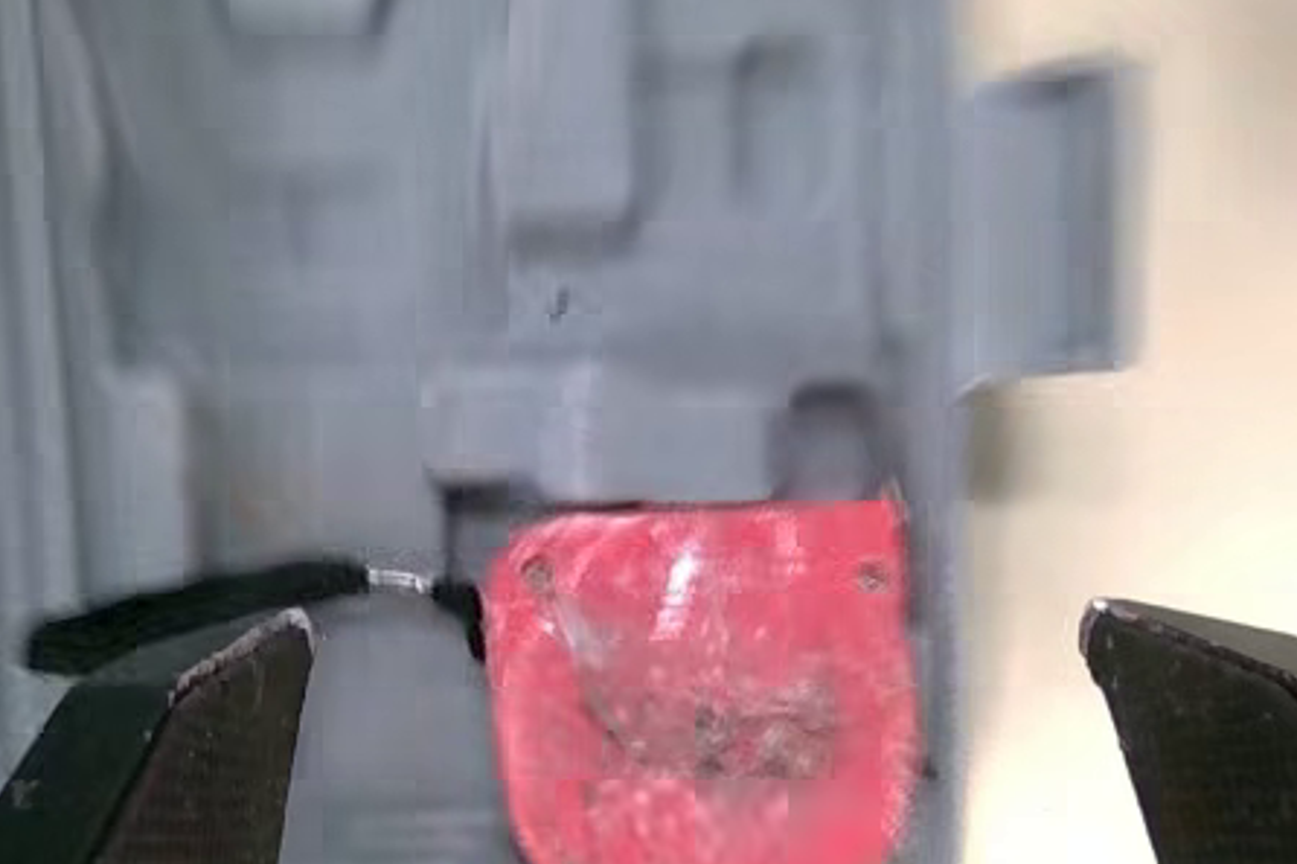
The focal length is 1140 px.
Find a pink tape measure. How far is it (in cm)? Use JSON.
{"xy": [702, 708], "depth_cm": 15.2}
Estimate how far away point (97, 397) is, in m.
0.146
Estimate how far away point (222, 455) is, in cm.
15.2
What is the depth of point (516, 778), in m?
0.150
